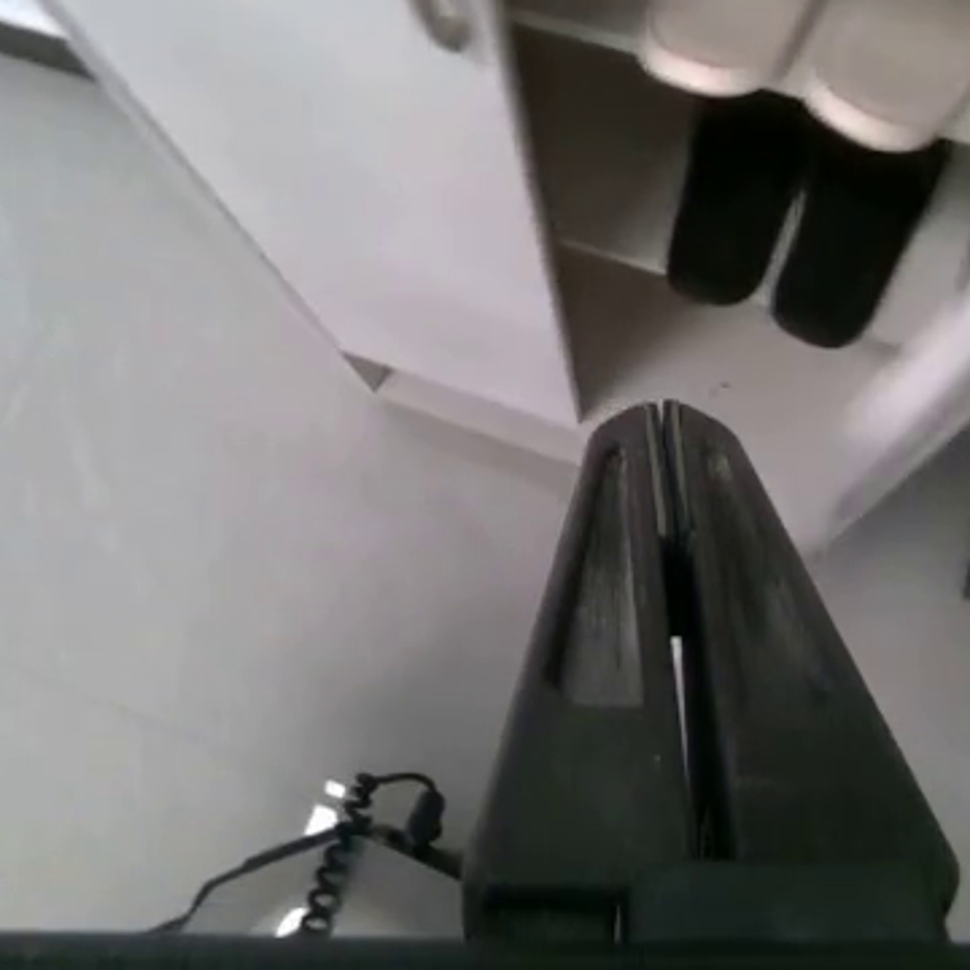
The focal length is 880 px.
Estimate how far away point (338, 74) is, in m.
0.432
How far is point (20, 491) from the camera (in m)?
1.206
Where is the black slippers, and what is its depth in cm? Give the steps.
Location: (734, 216)
Endpoints: (686, 187), (900, 251)
Apparent size = sqrt((900 - 686)^2 + (251 - 187)^2) = 223 px
True size: about 18.8 cm
Distance = focal length * true size / apparent size = 880 * 18.8 / 223 = 74.2 cm
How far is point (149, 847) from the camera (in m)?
1.106
